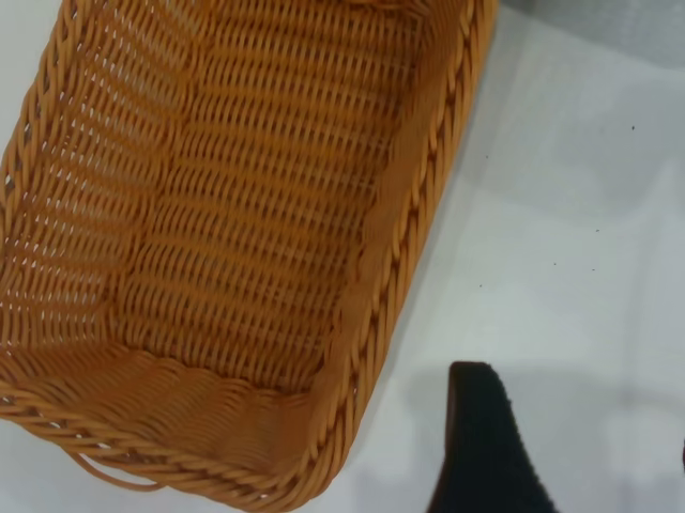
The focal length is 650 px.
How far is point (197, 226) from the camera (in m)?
0.362
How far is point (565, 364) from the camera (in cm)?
33.2
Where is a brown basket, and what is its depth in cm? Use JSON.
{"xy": [225, 170], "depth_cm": 36.9}
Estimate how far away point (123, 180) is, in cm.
35.1
